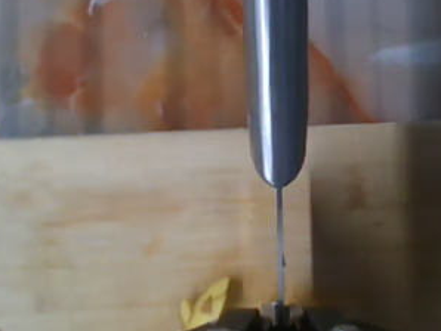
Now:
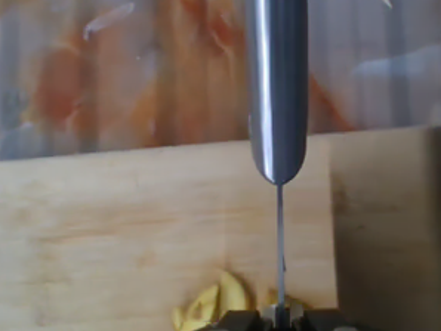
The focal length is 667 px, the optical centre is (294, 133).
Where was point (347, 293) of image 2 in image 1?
[359, 290]
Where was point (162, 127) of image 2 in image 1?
[170, 110]
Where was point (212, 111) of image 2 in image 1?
[223, 94]
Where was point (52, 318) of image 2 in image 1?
[52, 306]
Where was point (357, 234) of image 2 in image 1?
[372, 229]
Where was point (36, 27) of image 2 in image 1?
out of view
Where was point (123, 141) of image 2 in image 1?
[129, 122]
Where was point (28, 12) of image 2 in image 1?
out of view
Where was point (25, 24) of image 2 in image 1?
out of view
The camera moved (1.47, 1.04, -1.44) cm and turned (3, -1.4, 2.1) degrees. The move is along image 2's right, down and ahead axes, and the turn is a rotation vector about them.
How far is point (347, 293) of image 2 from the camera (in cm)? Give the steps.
Same point in image 1: (359, 290)
Lens distortion: small
With the camera's turn undone = (359, 290) rotated by (-3, 1.4, -2.1) degrees = (383, 325)
Parallax in x = 383 − 347 = 36 px
Pixels from centre = 383 − 294 = 89 px
Depth = (focal length × move right − pixels from centre × move ahead) / parallax = (667 × 1.47 − 89 × (-1.44)) / 36 = (980.49 − (-128.16)) / 36 = 1108.65 / 36 = 30.8 cm
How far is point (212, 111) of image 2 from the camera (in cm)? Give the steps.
Same point in image 1: (223, 94)
Lens distortion: small
With the camera's turn undone = (223, 94) rotated by (-3, 1.4, -2.1) degrees = (239, 131)
Parallax in x = 239 − 212 = 27 px
Pixels from centre = 239 − 294 = -55 px
Depth = (focal length × move right − pixels from centre × move ahead) / parallax = (667 × 1.47 − (-55) × (-1.44)) / 27 = (980.49 − 79.2) / 27 = 901.29 / 27 = 33.4 cm
